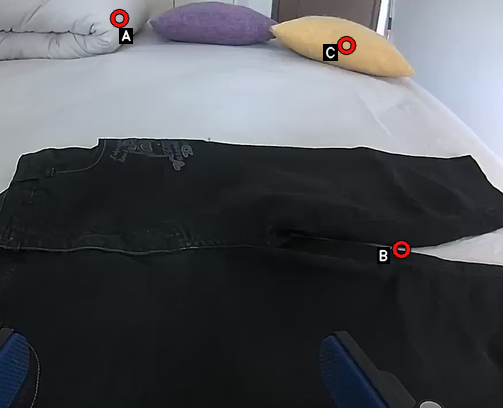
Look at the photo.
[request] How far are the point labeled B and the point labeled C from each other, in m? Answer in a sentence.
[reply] The straight-line distance between the point labeled B and the point labeled C is 0.826 m.
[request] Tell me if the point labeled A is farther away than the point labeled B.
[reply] Yes.
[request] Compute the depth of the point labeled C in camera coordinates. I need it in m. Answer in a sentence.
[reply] The depth at the point labeled C is 1.044 m.
